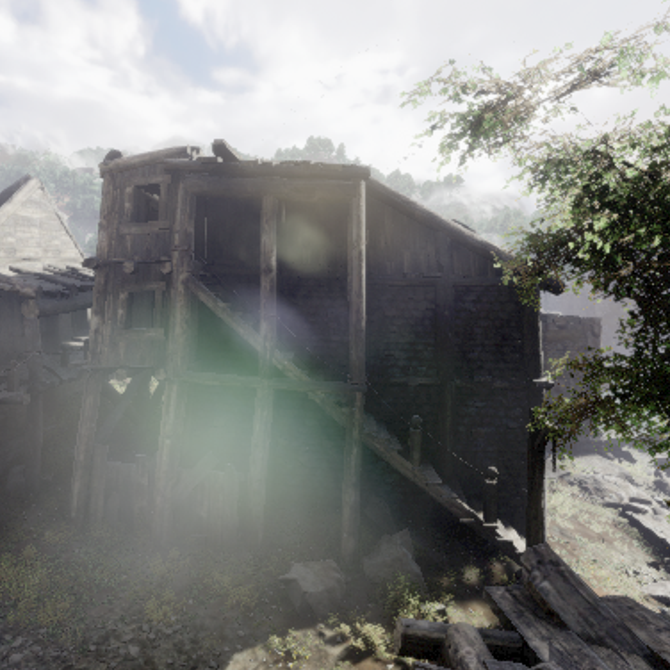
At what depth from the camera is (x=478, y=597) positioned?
14325 mm

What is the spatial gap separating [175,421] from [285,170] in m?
7.00

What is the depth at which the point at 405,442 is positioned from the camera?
55.5ft

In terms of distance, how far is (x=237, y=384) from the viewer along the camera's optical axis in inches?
572

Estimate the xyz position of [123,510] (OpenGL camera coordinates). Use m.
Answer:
(-5.55, -4.51, -14.93)

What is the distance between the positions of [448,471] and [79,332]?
628 inches

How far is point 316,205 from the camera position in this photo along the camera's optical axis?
54.3 ft

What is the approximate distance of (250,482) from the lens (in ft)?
48.2

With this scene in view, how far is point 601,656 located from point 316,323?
480 inches

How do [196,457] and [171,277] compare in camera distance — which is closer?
[171,277]

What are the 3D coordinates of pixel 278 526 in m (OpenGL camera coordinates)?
(-1.57, -5.01, -15.67)

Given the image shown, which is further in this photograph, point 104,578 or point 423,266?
point 423,266

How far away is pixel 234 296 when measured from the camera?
1671 cm

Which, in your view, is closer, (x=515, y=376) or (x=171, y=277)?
(x=171, y=277)

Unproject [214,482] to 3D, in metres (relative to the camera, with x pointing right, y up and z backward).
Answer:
(-3.11, -3.67, -14.70)

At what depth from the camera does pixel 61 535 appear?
1430 centimetres

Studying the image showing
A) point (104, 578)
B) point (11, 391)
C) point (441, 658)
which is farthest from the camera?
point (11, 391)

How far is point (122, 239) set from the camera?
1457 centimetres

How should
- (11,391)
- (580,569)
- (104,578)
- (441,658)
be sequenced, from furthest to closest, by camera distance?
(580,569)
(11,391)
(104,578)
(441,658)

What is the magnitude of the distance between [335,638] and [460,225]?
11.0 m

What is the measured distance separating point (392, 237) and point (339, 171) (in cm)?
321

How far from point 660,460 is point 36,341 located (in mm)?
28930

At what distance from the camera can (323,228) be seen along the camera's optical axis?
16.6 m
